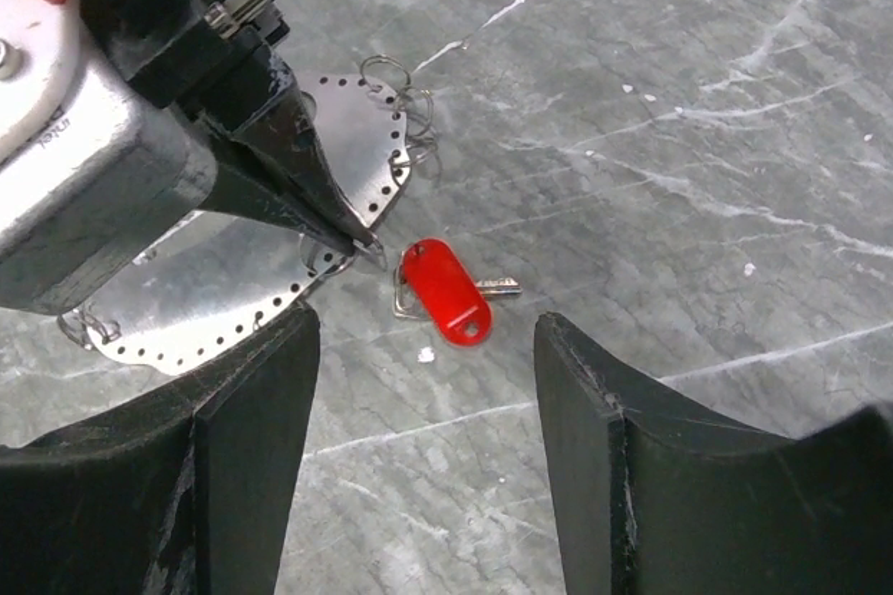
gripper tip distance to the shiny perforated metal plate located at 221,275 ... 0.160 m
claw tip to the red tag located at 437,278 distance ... 0.106 m
